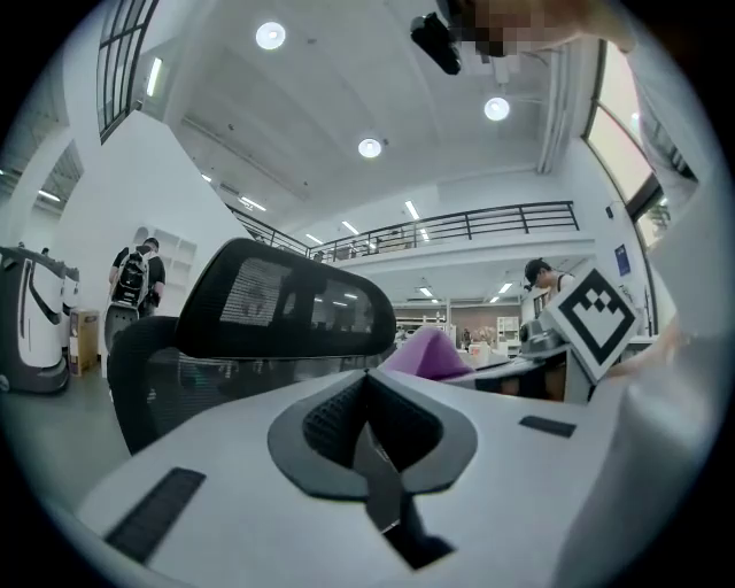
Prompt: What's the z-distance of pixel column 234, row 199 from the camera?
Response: 4.68m.

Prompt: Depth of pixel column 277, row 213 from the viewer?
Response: 5.99m.

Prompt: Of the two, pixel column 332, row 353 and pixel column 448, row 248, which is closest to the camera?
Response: Pixel column 332, row 353.

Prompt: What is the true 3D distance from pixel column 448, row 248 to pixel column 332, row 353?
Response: 3.60m.

